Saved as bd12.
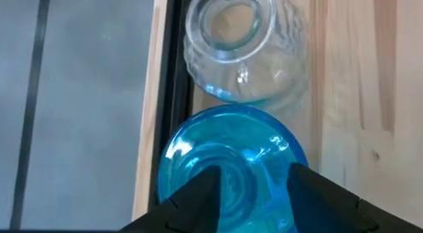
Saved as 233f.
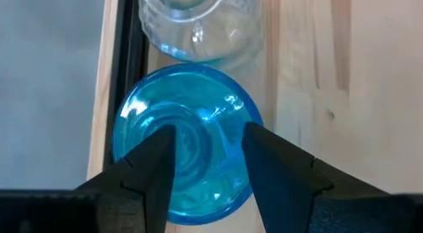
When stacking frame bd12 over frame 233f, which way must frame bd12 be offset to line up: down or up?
up
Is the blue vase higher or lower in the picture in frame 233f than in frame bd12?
higher
